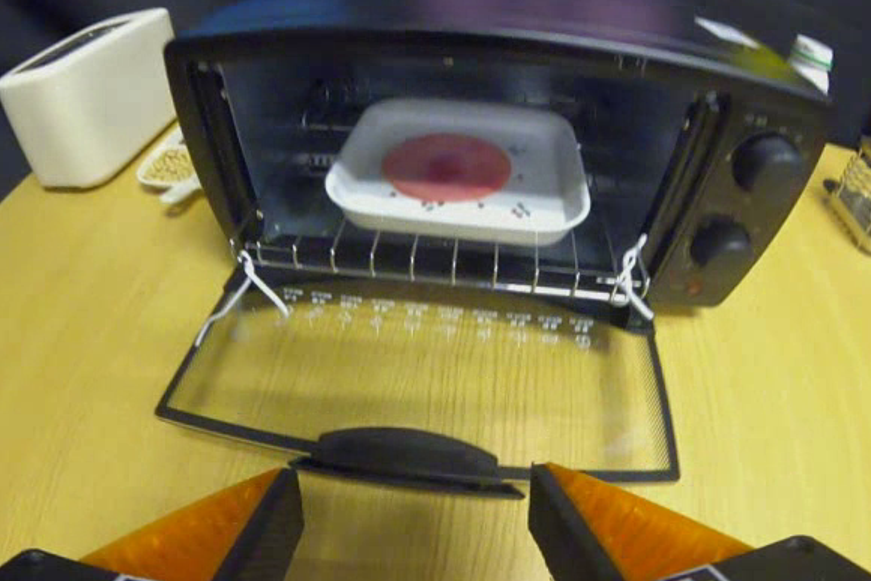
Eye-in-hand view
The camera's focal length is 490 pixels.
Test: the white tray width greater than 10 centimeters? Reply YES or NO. YES
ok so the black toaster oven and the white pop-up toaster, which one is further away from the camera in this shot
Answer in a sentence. It would be the white pop-up toaster.
